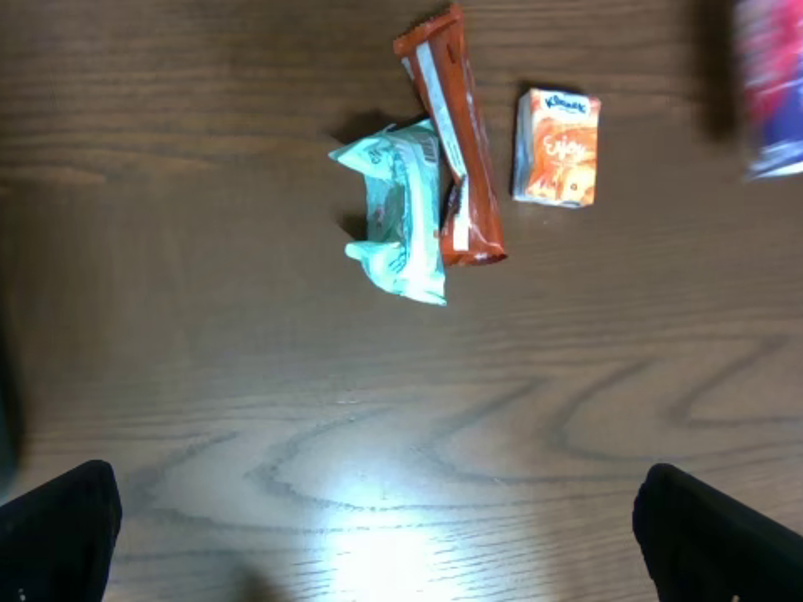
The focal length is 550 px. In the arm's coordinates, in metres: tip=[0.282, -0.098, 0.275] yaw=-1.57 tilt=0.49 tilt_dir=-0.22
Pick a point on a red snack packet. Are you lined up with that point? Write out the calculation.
Red snack packet: pixel (430, 47)
Where the gripper would land: (324, 360)
Gap right in the image ≈ 0.068 m
Gap up in the image ≈ 0.212 m
Image right, in the arm's axes = (cos(yaw), sin(yaw)) = (cos(-1.57), sin(-1.57)) = (0.001, -1.000)
Image up, in the arm's axes = (-sin(yaw), cos(yaw)) = (1.000, 0.001)
Move = gap right * image right + gap up * image up = 0.068 * (0.001, -1.000) + 0.212 * (1.000, 0.001) = (0.212, -0.068) m
Target = tip + move = (0.282, -0.098) + (0.212, -0.068) = (0.494, -0.166) m
Distance to move = sqrt(0.212^2 + (-0.068)^2) = 0.223 m
Lined up (within 0.02 m)? 0.223 >= 0.02, so no
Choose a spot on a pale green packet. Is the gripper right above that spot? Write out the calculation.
Pale green packet: pixel (393, 156)
Where the gripper would land: (324, 360)
Gap right in the image ≈ 0.040 m
Gap up in the image ≈ 0.130 m
Image right, in the arm's axes = (cos(yaw), sin(yaw)) = (cos(-1.57), sin(-1.57)) = (0.001, -1.000)
Image up, in the arm's axes = (-sin(yaw), cos(yaw)) = (1.000, 0.001)
Move = gap right * image right + gap up * image up = 0.040 * (0.001, -1.000) + 0.130 * (1.000, 0.001) = (0.130, -0.040) m
Target = tip + move = (0.282, -0.098) + (0.130, -0.040) = (0.412, -0.138) m
Distance to move = sqrt(0.130^2 + (-0.040)^2) = 0.136 m
Lined up (within 0.02 m)? 0.136 >= 0.02, so no
